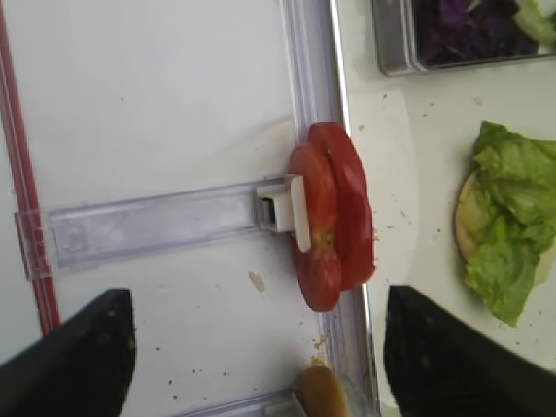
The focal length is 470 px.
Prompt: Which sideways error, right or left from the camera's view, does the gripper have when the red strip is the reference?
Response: right

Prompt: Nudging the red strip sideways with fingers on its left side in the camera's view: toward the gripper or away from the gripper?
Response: toward the gripper

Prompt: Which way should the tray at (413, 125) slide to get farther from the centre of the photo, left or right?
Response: right

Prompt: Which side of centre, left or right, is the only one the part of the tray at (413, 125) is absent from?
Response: left

